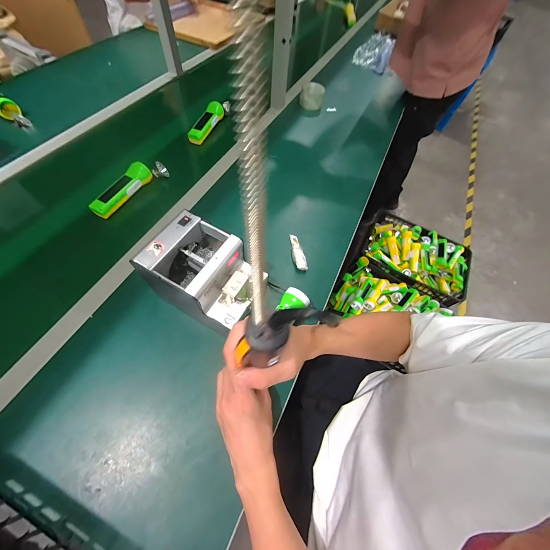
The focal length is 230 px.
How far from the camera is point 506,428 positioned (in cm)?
21.3

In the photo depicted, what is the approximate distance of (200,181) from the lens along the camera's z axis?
2.064ft

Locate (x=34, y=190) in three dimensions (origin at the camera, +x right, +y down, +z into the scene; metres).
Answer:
(-0.728, -0.256, 0.711)

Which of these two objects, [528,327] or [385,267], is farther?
[385,267]

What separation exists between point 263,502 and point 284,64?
1.060 metres

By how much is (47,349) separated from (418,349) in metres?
0.601

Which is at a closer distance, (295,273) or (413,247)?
(295,273)

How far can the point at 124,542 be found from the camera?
0.315 metres

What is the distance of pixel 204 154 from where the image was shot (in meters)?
0.846

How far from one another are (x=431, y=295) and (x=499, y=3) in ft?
3.628

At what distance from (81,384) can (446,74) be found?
1.344 meters

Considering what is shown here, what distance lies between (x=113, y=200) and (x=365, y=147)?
0.750m

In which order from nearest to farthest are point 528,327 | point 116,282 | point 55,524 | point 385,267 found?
point 528,327
point 55,524
point 116,282
point 385,267

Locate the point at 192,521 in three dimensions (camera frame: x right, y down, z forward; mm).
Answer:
(-115, 347, 331)

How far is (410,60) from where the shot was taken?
0.885 metres

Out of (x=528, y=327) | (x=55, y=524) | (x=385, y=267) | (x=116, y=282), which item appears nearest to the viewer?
(x=528, y=327)

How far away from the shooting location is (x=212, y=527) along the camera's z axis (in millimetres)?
333

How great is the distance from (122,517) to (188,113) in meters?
1.276

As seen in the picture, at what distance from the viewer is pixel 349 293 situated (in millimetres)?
1153

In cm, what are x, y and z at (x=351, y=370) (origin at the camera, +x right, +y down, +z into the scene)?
(17.2, 21.5, 53.0)

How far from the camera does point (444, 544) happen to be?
0.201 meters

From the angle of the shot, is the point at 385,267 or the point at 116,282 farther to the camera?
the point at 385,267

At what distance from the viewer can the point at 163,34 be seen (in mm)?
823
